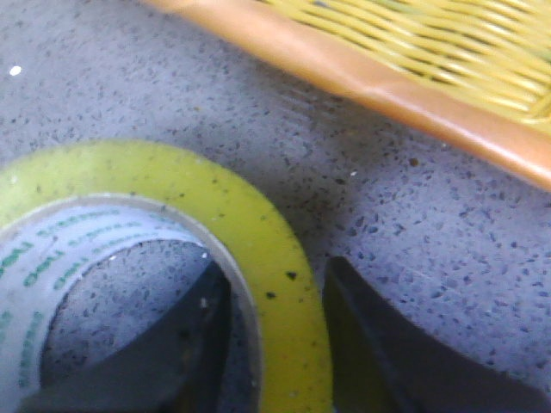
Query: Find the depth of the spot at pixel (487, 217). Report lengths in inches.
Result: The spot at pixel (487, 217) is at a depth of 5.5 inches.
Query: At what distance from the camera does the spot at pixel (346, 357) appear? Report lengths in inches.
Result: The spot at pixel (346, 357) is at a depth of 3.4 inches.
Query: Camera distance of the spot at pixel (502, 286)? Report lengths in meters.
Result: Seen from the camera, the spot at pixel (502, 286) lies at a depth of 0.133 meters.
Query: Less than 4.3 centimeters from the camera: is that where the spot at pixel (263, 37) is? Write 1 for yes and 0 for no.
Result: 0
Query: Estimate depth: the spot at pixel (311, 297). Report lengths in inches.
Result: Looking through the camera, the spot at pixel (311, 297) is about 3.7 inches away.
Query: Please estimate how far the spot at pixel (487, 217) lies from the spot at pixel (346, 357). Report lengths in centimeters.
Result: From the spot at pixel (487, 217) to the spot at pixel (346, 357) it is 8.1 centimeters.
